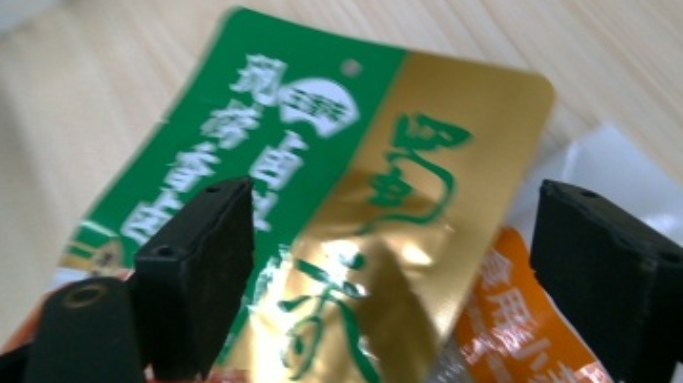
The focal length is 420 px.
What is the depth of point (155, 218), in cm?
17.1
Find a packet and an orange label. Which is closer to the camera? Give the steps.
Packet: at (378, 136), depth ~ 15.5 cm
Orange label: at (531, 361), depth ~ 13.5 cm
Comparison: 13.5 < 15.5
Answer: orange label
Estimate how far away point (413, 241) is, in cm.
13.5
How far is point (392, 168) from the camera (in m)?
0.148
